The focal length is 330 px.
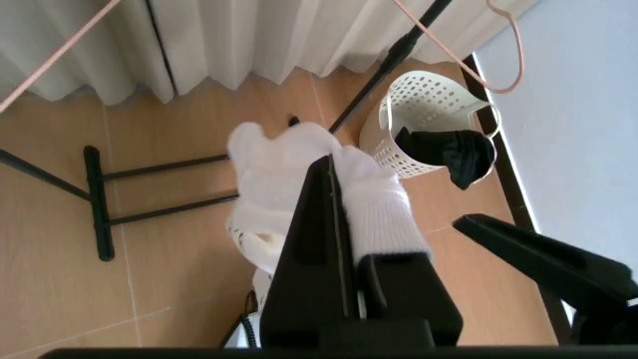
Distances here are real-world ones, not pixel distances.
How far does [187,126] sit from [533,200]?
1.519 metres

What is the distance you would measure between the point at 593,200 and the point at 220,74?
150.0cm

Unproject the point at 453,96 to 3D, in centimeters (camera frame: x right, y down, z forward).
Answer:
(54.3, -32.7, 127.8)

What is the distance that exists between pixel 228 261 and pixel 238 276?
65 mm

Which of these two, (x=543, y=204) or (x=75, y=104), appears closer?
(x=75, y=104)

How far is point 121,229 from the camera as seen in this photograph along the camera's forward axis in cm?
110.7

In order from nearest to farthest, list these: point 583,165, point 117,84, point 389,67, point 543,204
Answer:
point 389,67, point 117,84, point 583,165, point 543,204

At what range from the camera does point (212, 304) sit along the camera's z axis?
1130 millimetres

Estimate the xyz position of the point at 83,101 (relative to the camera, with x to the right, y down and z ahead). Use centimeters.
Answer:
(-83.5, -28.1, 116.6)

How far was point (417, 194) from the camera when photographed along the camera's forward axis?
1449 millimetres

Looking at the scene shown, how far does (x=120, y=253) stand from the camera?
1089 millimetres

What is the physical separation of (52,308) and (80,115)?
64.8 centimetres

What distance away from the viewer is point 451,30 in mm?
1348

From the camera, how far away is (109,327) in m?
1.032

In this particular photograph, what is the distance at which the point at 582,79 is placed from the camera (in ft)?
3.900

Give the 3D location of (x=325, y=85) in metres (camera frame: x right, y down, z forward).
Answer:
(0.045, -0.419, 1.452)

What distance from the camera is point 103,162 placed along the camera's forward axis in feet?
3.737

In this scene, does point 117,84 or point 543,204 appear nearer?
point 117,84

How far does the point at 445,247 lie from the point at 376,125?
65.0cm

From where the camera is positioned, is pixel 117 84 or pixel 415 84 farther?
pixel 415 84

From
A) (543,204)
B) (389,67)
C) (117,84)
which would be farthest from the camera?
(543,204)

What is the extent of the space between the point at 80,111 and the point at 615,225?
198.4cm

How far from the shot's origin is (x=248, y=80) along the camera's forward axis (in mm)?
1357
